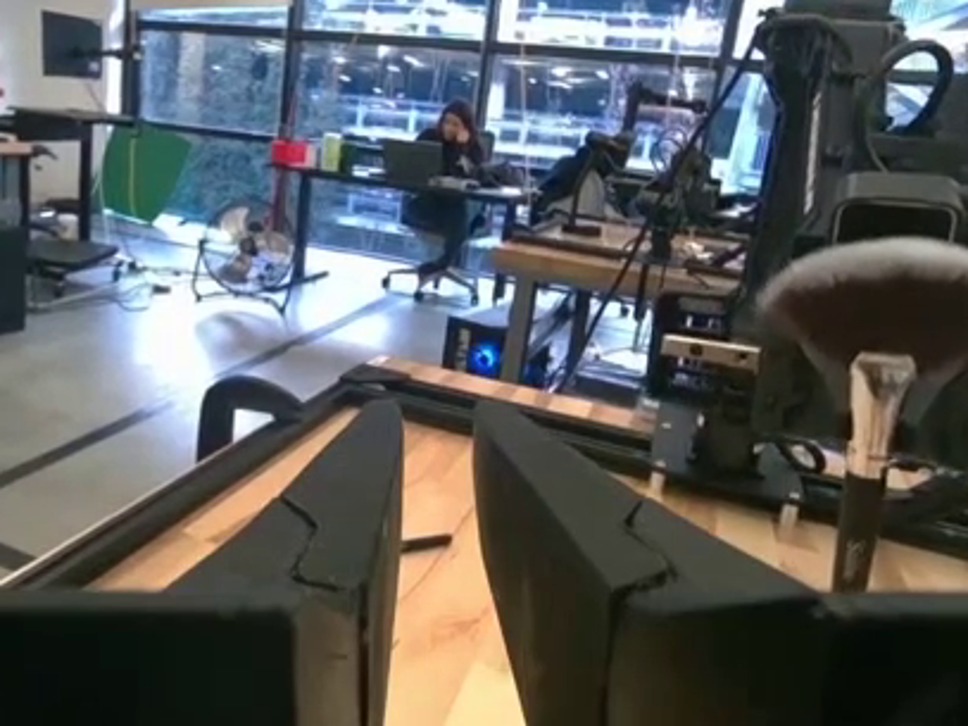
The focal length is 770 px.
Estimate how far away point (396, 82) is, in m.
4.880
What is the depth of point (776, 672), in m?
0.041
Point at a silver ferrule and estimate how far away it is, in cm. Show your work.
Pixel: (881, 372)
Opposite edges: (879, 477), (882, 356)
Span in the image = √((882 − 879)² + (477 − 356)²) = 121 px
Actual span ≈ 4.4 cm
Depth = focal length × actual span / span in the image = 770 × 4.4 / 121 = 28.0 cm
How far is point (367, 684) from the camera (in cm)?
6.3
